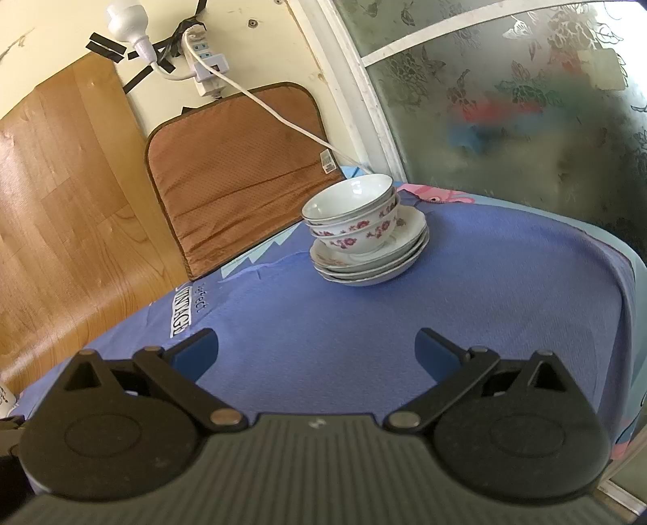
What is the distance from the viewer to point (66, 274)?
47.7cm

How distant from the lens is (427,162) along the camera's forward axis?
1.920 ft

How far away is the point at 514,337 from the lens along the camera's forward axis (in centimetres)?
15.7

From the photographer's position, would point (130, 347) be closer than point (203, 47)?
Yes

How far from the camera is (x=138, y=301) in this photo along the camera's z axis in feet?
1.750

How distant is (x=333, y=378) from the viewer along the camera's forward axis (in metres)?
0.196

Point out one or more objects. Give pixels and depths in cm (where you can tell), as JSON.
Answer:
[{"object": "brown mat", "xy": [239, 182], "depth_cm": 56.9}, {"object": "frosted window", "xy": [526, 101]}, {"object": "table", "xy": [485, 303], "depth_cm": 19.3}]

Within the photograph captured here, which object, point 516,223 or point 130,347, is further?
point 130,347

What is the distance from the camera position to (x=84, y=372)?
0.064m

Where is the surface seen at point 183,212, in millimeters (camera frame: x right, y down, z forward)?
(-255, -91, 546)

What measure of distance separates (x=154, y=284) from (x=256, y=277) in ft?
1.026

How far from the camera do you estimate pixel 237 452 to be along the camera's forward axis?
4.6 cm

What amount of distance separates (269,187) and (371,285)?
0.399 metres

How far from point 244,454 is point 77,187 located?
63.4cm

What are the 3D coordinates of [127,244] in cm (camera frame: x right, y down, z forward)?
(-37.7, -2.9, 52.6)

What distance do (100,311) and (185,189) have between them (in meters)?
0.320

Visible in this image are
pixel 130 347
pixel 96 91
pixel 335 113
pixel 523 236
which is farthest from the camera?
pixel 335 113

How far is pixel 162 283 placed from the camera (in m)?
0.554
